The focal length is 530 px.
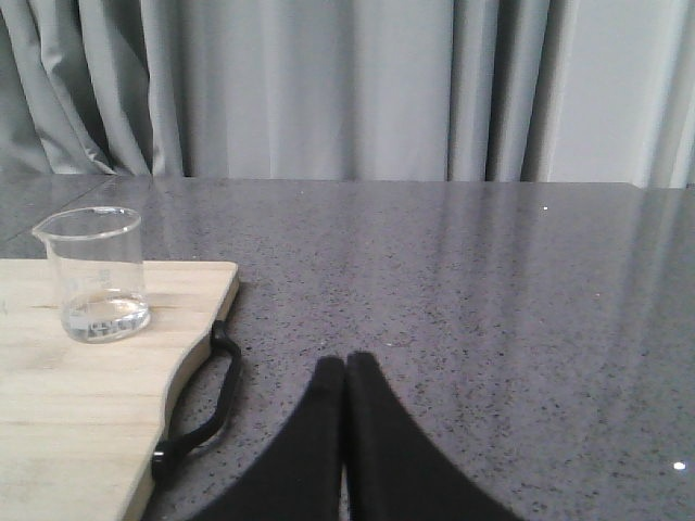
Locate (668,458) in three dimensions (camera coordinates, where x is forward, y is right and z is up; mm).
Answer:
(236, 139, -92)

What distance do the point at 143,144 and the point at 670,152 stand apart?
67.0cm

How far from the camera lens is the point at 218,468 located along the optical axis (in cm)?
22.5

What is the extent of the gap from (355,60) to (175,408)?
0.510 m

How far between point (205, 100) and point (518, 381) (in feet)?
1.817

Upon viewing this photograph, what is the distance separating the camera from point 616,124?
673mm

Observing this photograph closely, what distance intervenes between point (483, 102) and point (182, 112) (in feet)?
1.243

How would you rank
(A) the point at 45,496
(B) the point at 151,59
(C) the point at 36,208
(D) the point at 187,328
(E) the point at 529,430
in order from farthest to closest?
(B) the point at 151,59 → (C) the point at 36,208 → (D) the point at 187,328 → (E) the point at 529,430 → (A) the point at 45,496

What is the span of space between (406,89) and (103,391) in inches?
20.60

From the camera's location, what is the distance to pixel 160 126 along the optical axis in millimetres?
662

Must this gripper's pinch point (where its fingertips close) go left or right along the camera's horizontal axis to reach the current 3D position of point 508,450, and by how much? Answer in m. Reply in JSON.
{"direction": "right", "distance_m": 0.069}

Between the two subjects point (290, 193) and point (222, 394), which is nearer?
point (222, 394)

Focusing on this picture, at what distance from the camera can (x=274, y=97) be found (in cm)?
66.1

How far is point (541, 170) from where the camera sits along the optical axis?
0.705 metres

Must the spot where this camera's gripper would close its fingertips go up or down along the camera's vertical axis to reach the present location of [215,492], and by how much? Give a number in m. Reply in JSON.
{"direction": "down", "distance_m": 0.065}

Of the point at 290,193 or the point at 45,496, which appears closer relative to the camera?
the point at 45,496

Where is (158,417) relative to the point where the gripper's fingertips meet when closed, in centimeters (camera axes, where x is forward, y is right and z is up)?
(11.0, -8.3, -4.0)

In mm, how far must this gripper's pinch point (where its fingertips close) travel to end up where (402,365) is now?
187

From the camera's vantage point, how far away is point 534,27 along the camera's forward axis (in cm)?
62.5

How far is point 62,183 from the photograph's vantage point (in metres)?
0.644

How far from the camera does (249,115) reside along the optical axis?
685 millimetres

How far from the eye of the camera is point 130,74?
0.645 m

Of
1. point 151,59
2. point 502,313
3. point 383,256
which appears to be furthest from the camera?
point 151,59

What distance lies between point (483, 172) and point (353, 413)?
659mm

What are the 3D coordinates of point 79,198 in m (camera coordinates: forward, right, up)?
(0.594, -0.301, 0.056)

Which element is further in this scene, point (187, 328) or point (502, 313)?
point (502, 313)

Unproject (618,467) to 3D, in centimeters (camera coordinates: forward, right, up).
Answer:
(23.0, 11.5, -9.4)
